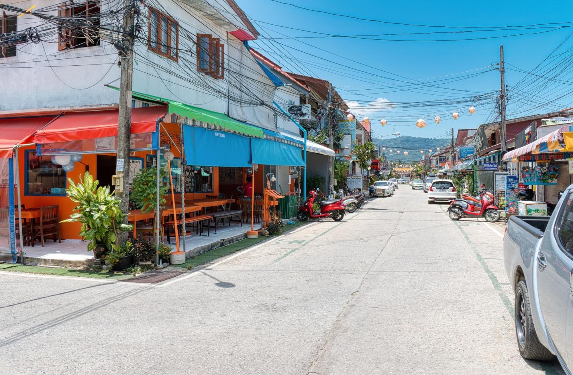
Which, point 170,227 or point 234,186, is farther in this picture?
point 234,186

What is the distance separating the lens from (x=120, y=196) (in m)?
8.35

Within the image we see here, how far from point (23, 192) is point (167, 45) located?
6079 mm

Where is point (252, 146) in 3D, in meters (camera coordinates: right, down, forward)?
(-1.08, -1.32, 12.40)

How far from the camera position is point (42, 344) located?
4.38 metres

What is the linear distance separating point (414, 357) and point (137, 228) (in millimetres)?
7367

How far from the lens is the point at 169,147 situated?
8820mm

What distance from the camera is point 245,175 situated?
17812mm

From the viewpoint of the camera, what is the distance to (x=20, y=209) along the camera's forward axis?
30.0ft

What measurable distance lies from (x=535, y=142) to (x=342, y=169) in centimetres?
2052

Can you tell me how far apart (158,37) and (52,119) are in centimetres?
381

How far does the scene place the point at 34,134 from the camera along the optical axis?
30.9 feet

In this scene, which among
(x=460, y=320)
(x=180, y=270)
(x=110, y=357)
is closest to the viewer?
(x=110, y=357)

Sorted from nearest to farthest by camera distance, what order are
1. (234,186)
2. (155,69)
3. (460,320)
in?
1. (460,320)
2. (155,69)
3. (234,186)

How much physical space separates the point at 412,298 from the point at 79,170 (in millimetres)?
9085

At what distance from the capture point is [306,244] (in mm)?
11156

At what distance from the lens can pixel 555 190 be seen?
16703mm

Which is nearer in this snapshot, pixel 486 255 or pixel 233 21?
pixel 486 255

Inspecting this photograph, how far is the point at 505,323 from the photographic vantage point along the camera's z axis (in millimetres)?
4781

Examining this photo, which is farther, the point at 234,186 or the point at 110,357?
the point at 234,186

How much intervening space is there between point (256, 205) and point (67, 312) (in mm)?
9560

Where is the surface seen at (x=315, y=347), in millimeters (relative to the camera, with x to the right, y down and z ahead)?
(305, 1709, 4148)

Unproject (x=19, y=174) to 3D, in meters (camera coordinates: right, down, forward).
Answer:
(-7.16, -0.34, 10.40)
